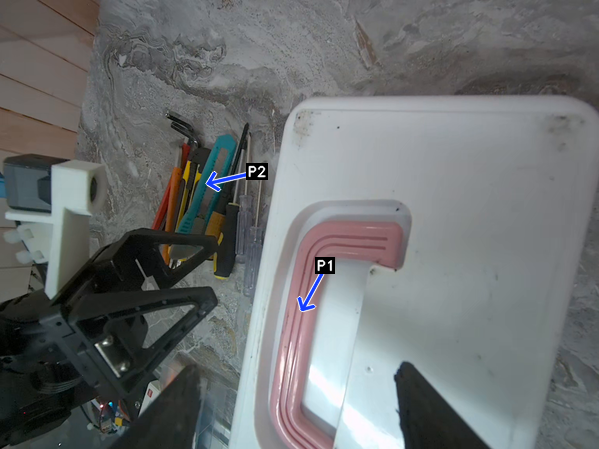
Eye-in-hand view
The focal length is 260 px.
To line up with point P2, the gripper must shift left.
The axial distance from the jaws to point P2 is 0.254 m.
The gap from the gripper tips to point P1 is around 0.053 m.
